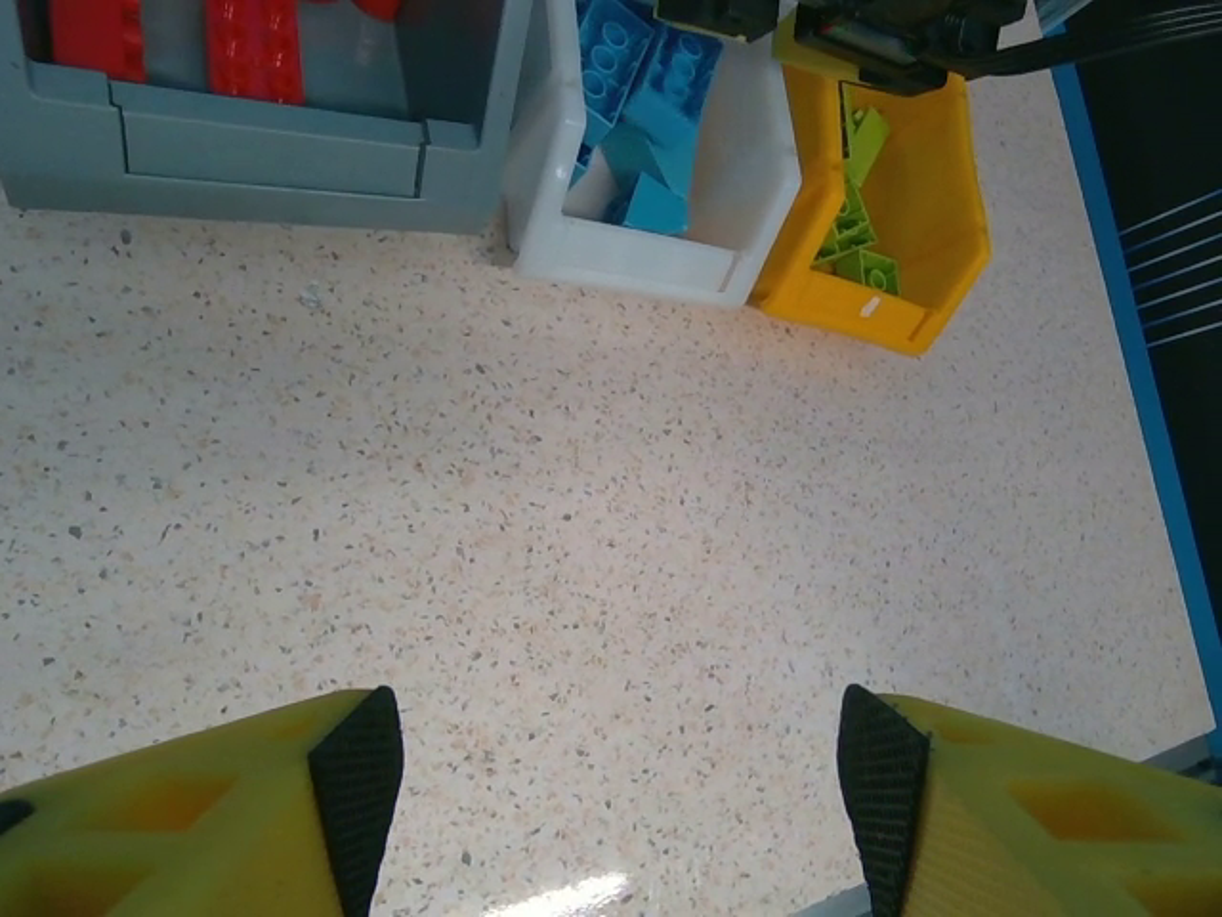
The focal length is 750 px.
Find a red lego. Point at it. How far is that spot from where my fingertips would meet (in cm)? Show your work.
Where the fingertips would meet: pixel (621, 730), depth ~ 9.3 cm
Red lego: pixel (252, 33), depth ~ 27.7 cm
Forward = object depth - fingertip depth = 27.7 - 9.3 = 18.4 cm
Right of the fingertips ~ -13.6 cm
Down from the fingertips ~ -19.4 cm
Straight-line distance = sqrt(forward**2 + right**2 + down**2) = sqrt(18.4**2 + (-13.6)**2 + (-19.4)**2) = 30.0 cm
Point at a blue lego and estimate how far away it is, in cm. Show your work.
Position in the image: (652, 209)
Edges: (619, 197), (687, 211)
Span in the image = sqrt((687 - 619)**2 + (211 - 197)**2) = 69 px
True span ~ 3.3 cm
Depth = focal length * true span / span in the image = 750 * 3.3 / 69 = 35.9 cm
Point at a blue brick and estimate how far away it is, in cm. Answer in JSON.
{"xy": [669, 96], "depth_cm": 35.0}
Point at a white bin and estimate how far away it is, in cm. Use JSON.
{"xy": [749, 176], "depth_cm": 34.6}
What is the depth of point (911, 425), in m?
0.46
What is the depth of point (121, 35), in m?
0.24
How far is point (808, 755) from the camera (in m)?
0.36
